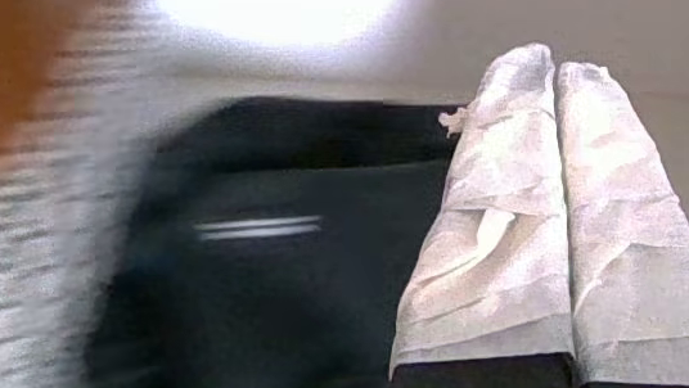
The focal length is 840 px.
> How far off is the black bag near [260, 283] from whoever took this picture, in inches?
20.7 inches.
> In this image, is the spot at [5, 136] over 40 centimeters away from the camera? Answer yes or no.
No.
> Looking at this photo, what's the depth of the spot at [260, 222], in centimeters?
55.3 centimeters.
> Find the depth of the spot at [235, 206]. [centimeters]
55.5 centimeters.
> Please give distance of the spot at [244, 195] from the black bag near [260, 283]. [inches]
2.5 inches.
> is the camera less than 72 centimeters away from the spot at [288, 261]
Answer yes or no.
Yes.
